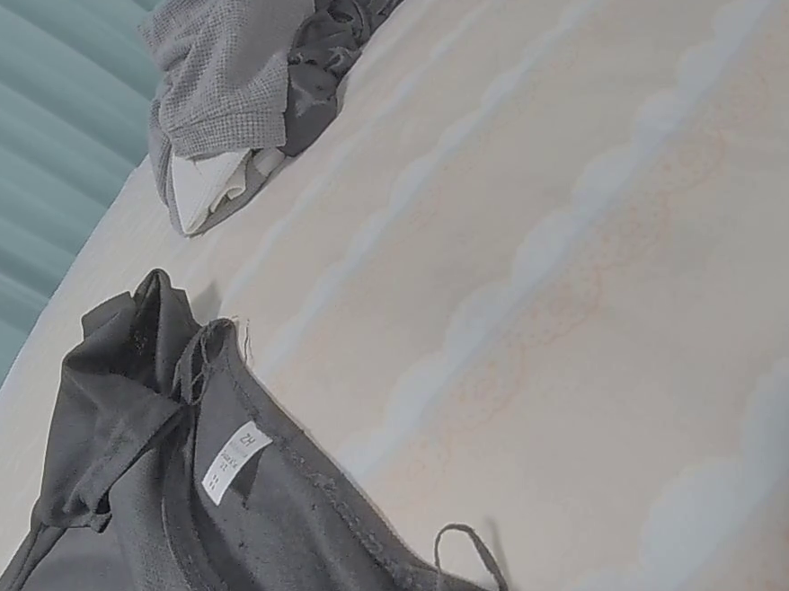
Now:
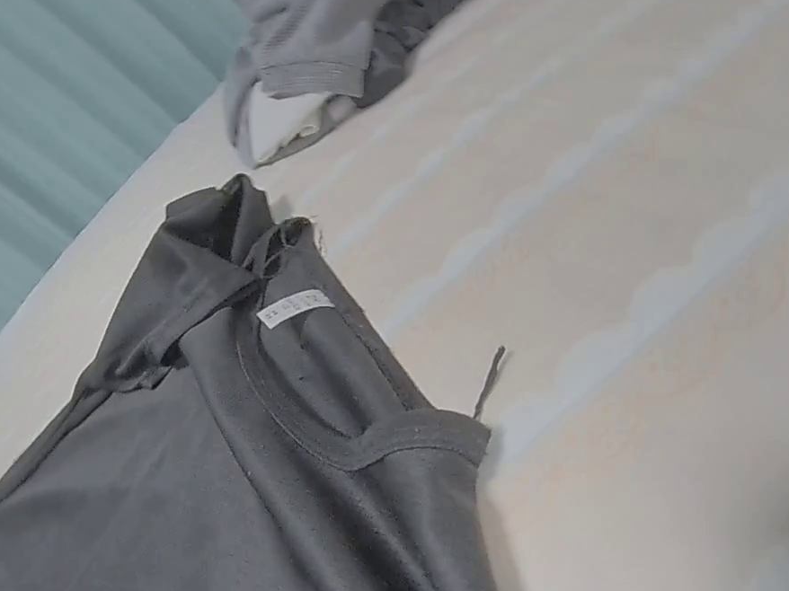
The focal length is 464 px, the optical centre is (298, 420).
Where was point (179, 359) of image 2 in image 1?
[111, 514]
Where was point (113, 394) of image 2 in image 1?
[67, 530]
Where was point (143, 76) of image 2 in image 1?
[95, 127]
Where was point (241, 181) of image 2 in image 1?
[157, 280]
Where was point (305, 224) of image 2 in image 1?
[228, 330]
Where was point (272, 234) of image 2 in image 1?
[194, 347]
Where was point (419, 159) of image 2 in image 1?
[352, 234]
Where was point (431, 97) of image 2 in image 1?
[364, 139]
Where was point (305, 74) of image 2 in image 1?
[216, 131]
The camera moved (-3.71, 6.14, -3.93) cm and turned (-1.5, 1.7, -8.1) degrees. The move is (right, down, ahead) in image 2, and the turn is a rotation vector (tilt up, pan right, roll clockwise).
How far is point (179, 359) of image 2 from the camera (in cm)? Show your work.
Same point in image 1: (111, 514)
Lens distortion: too large to triangulate
Estimated depth ≈ 27.7 cm
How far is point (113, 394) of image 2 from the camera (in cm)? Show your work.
Same point in image 1: (67, 530)
Lens distortion: too large to triangulate
Estimated depth ≈ 33.6 cm
